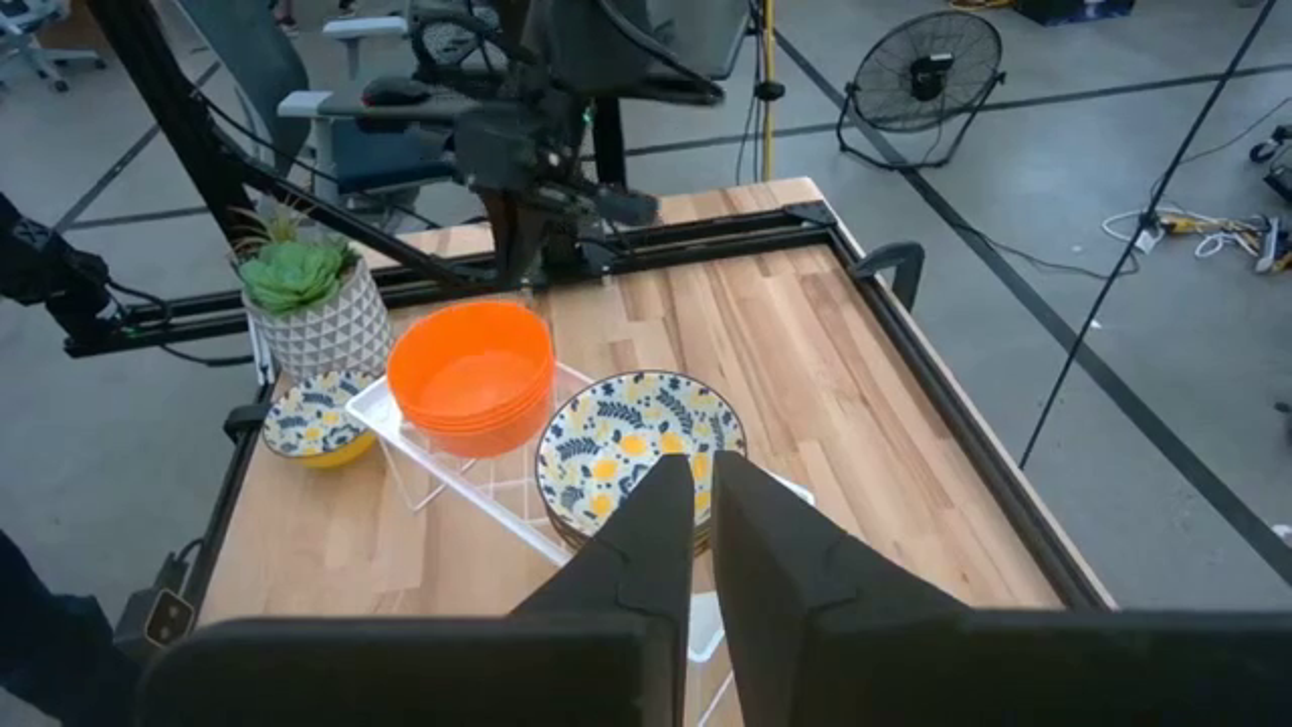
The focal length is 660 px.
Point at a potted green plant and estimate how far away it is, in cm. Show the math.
Location: (311, 299)
Edge pixels: (309, 235), (316, 372)
Span in pixels = sqrt((316 - 309)**2 + (372 - 235)**2) = 137 px
Physical span ~ 14.8 cm
Depth = focal length * physical span / span in pixels = 660 * 14.8 / 137 = 71.3 cm
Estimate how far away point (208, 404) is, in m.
1.959
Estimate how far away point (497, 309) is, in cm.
52.1
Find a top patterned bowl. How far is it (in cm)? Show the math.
Location: (649, 414)
Edge pixels: (538, 458), (746, 446)
Span in pixels = sqrt((746 - 538)**2 + (458 - 446)**2) = 208 px
Physical span ~ 12.6 cm
Depth = focal length * physical span / span in pixels = 660 * 12.6 / 208 = 40.0 cm
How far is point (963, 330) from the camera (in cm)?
203.8
